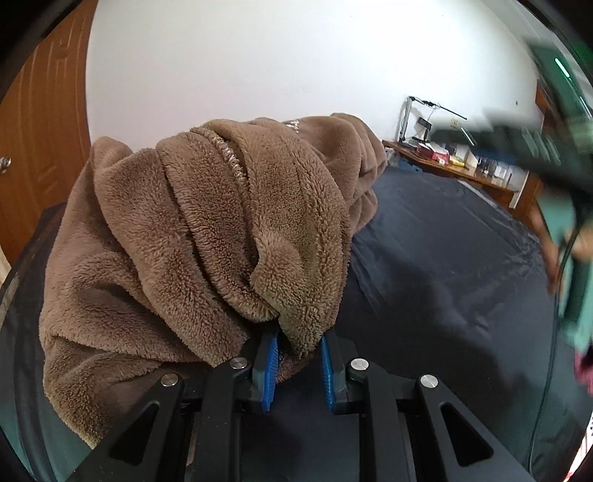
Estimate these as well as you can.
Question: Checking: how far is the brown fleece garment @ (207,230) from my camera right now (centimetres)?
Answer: around 8.6 centimetres

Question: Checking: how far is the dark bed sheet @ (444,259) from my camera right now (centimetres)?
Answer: around 27.3 centimetres

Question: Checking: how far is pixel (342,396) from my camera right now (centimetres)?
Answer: around 6.4 centimetres

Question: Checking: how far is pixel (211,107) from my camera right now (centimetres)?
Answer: around 119.7 centimetres

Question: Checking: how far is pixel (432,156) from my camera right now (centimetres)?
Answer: around 131.9 centimetres

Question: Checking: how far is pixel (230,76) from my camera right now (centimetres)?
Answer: around 108.0 centimetres

